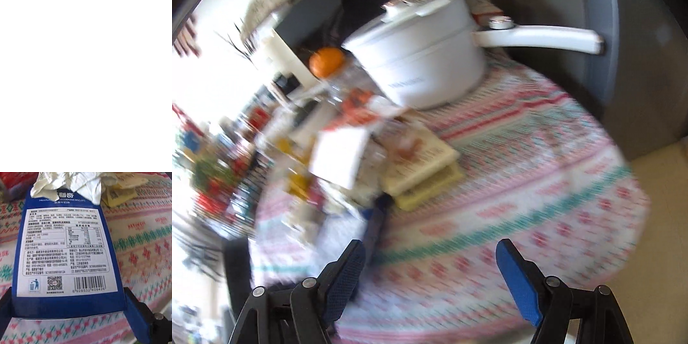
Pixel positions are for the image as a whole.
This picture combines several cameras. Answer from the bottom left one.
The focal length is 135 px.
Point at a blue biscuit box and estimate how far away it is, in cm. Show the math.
Position in the image: (66, 255)
Opposite edges: (15, 256), (114, 251)
Span in the image = √((114 − 15)² + (256 − 251)²) = 99 px
Physical span ≈ 9.8 cm
Distance = focal length × physical span / span in the image = 135 × 9.8 / 99 = 13.4 cm
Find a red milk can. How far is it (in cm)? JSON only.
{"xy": [19, 174], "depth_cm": 14.9}
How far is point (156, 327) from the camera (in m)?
0.062
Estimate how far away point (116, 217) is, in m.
0.203
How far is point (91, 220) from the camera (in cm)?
15.0
